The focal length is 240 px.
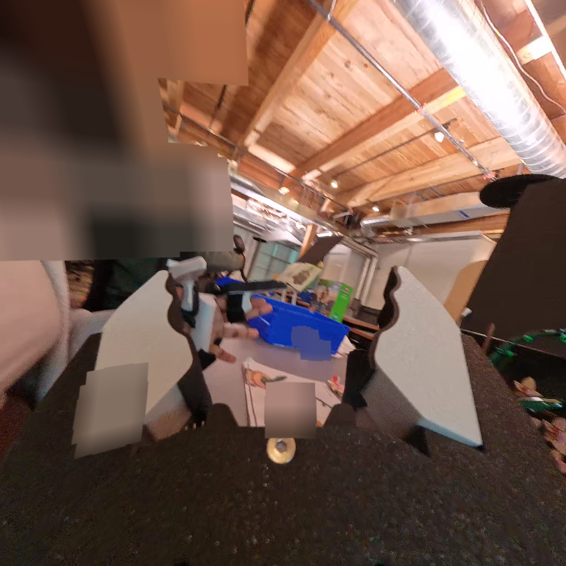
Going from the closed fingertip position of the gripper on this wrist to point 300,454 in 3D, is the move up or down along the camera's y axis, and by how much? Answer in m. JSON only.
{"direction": "down", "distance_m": 0.045}

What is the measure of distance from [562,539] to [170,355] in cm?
9.2

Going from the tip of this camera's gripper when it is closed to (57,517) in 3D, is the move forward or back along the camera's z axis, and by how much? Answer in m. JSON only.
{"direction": "back", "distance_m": 0.100}

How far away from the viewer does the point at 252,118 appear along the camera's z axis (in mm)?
3805

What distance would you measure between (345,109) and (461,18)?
1941mm

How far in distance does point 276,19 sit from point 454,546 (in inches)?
138.72

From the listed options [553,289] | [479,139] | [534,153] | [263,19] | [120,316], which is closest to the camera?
[120,316]

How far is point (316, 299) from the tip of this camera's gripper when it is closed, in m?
1.18

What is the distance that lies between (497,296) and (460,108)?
3.34 metres

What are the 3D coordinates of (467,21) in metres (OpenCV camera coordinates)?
(1.097, -1.550, 1.410)

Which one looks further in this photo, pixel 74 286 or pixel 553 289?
pixel 74 286

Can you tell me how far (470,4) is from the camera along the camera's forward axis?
4.549 ft

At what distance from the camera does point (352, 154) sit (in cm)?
347.3

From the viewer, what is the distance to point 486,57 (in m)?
1.53

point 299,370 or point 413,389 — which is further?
point 299,370

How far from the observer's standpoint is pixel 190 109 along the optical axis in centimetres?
401.0

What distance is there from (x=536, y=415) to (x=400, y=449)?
0.41 metres

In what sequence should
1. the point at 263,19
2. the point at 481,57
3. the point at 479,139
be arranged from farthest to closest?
the point at 479,139, the point at 263,19, the point at 481,57

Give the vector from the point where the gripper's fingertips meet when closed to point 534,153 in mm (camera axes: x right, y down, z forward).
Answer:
(2155, -1102, 1892)

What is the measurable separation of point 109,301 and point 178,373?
88.7cm

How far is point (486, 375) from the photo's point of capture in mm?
68

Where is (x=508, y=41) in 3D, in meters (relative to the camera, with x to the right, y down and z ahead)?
(1.737, -1.859, 1.827)

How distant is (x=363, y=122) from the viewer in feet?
10.85

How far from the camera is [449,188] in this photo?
13.061ft

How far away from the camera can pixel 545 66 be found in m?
2.08

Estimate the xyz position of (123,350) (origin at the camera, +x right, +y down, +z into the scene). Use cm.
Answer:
(-5.0, 2.1, 7.4)

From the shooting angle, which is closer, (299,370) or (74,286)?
(299,370)
